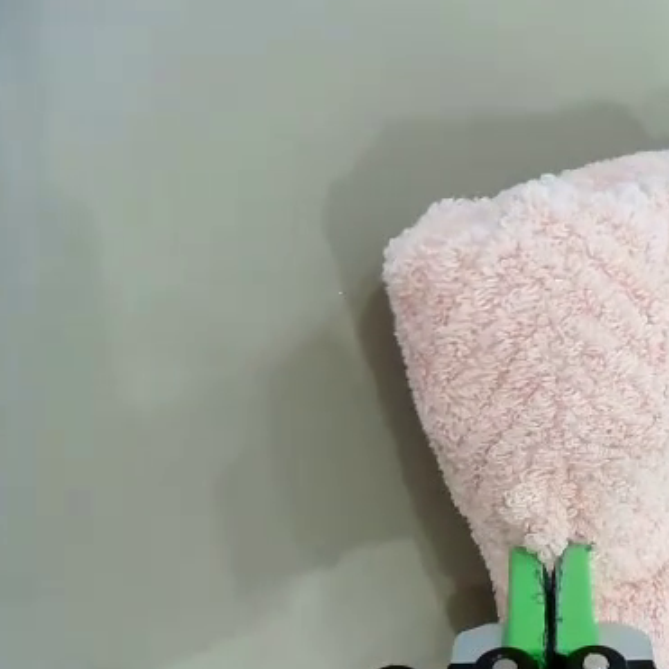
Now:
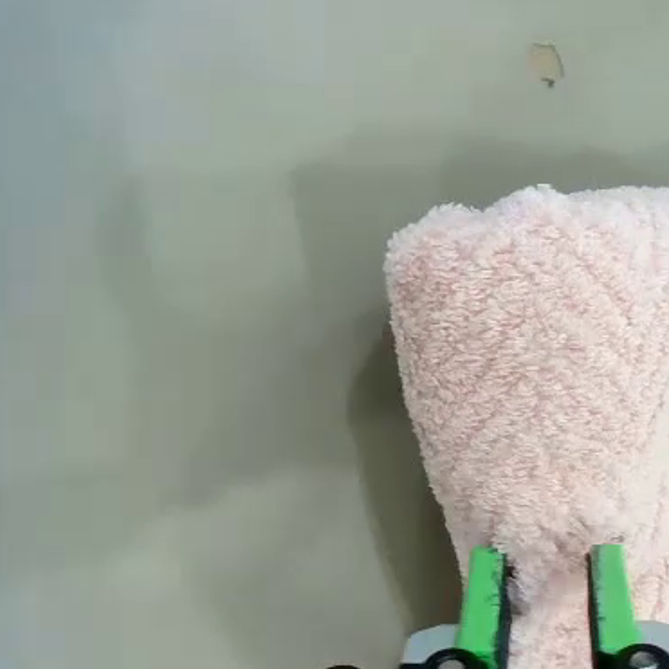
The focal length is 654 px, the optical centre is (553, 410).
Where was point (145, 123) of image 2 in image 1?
out of view
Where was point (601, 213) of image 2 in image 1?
moved
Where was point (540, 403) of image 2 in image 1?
moved
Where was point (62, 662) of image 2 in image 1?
out of view
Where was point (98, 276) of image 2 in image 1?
out of view
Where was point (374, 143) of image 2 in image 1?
out of view
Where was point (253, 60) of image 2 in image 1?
out of view
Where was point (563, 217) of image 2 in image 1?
moved
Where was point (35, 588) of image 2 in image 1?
out of view
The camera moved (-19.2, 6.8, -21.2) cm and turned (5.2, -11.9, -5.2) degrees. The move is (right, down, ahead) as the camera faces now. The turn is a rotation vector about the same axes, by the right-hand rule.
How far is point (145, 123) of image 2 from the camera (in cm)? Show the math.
Same point in image 1: out of view, so can't triangulate
Depth by eye ≈ 15.1 cm
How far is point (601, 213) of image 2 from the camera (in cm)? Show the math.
Same point in image 1: it moved, so can't triangulate
Depth by eye ≈ 14.9 cm
